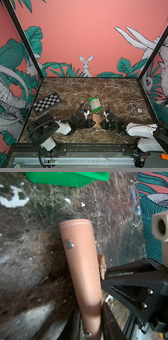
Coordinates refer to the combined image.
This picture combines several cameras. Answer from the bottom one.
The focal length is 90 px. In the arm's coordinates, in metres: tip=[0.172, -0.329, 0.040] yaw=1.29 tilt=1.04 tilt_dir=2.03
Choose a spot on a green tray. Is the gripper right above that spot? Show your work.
Green tray: pixel (68, 177)
Spot straight below the gripper: (89, 307)
Offset right in the picture ≈ -0.030 m
Offset up in the picture ≈ 0.116 m
Picture right, in the arm's axes = (cos(yaw), sin(yaw)) = (cos(1.29), sin(1.29)) = (0.277, 0.961)
Picture up, in the arm's axes = (-sin(yaw), cos(yaw)) = (-0.961, 0.277)
Move = offset right × picture right + offset up × picture up = -0.030 × (0.277, 0.961) + 0.116 × (-0.961, 0.277) = (-0.120, 0.003) m
New position = tip + move = (0.172, -0.329) + (-0.120, 0.003) = (0.052, -0.326) m
Length of the move = √((-0.120)² + 0.003²) = 0.120 m
Lined up (within 0.02 m)? 0.120 ≥ 0.02, so no
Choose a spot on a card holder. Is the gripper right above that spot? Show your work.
Card holder: pixel (81, 262)
Spot straight below the gripper: (89, 307)
Offset right in the picture ≈ -0.024 m
Offset up in the picture ≈ 0.041 m
Picture right, in the arm's axes = (cos(yaw), sin(yaw)) = (cos(1.29), sin(1.29)) = (0.277, 0.961)
Picture up, in the arm's axes = (-sin(yaw), cos(yaw)) = (-0.961, 0.277)
Move = offset right × picture right + offset up × picture up = -0.024 × (0.277, 0.961) + 0.041 × (-0.961, 0.277) = (-0.046, -0.012) m
New position = tip + move = (0.172, -0.329) + (-0.046, -0.012) = (0.126, -0.341) m
Length of the move = √((-0.046)² + (-0.012)²) = 0.048 m
Lined up (within 0.02 m)? 0.048 ≥ 0.02, so no
